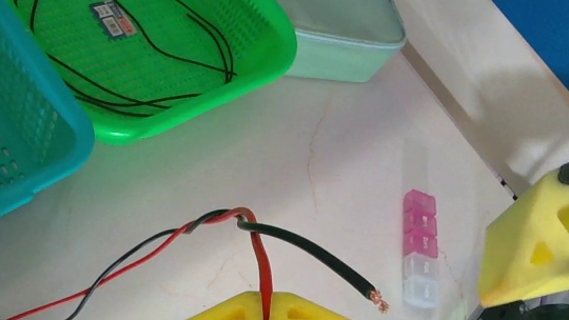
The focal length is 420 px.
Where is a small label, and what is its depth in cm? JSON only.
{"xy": [109, 14], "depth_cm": 48.7}
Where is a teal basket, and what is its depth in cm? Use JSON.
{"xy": [5, 130], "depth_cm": 38.7}
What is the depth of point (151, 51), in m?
0.49
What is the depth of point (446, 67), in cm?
71.7
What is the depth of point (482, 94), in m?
0.69
